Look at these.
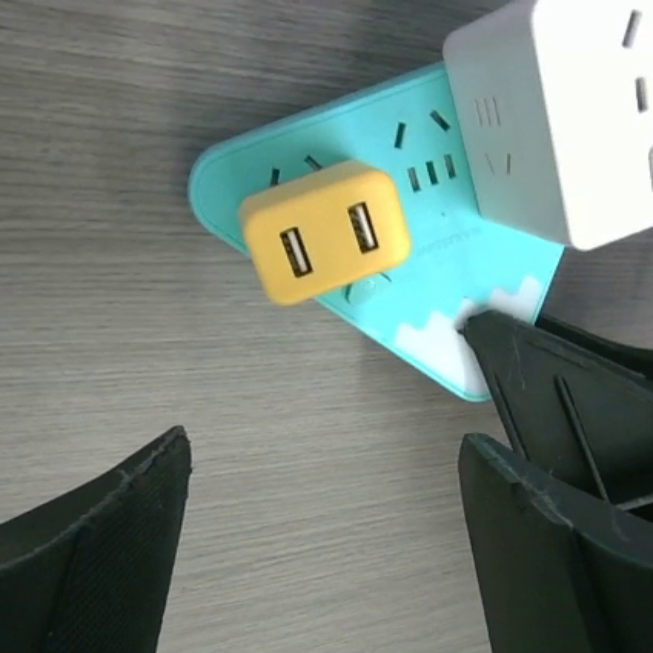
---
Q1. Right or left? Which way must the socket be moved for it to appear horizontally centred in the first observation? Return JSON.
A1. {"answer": "left"}

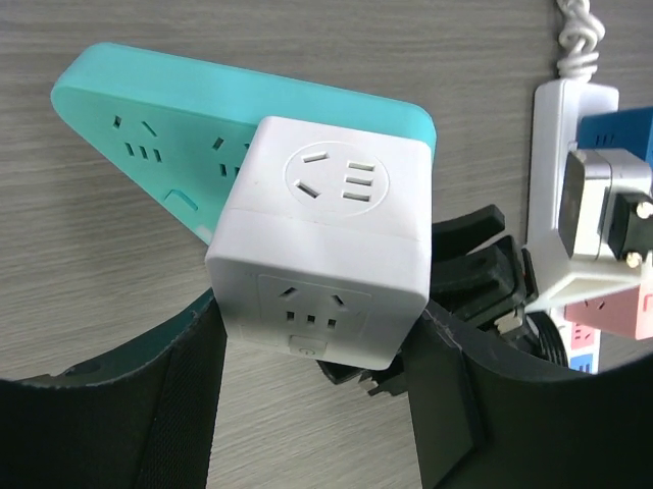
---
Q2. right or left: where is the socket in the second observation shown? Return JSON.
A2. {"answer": "left"}

